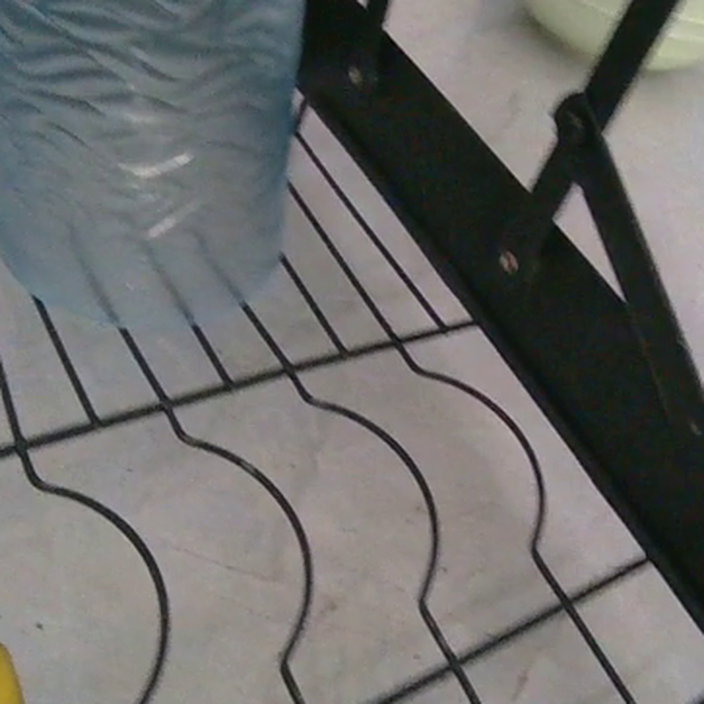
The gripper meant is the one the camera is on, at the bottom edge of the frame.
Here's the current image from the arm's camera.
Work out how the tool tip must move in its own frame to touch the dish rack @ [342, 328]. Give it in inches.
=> 0.7 left, then 0.8 down, then 6.9 forward
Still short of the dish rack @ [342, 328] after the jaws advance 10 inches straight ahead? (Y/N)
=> N
